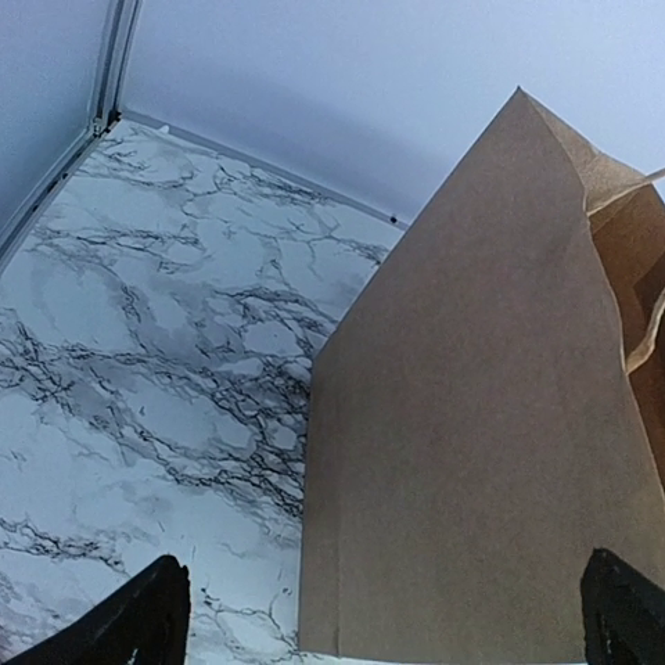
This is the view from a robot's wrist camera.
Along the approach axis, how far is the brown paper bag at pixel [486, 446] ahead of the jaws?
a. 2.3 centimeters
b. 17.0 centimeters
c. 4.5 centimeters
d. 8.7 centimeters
d
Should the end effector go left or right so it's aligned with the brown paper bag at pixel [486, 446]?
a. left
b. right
b
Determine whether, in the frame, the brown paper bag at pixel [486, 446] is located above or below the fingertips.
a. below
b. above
b
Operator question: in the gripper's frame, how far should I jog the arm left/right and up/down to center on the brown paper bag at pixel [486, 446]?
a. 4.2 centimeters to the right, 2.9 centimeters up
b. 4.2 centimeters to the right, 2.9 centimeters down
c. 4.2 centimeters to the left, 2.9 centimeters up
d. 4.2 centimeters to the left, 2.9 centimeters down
b
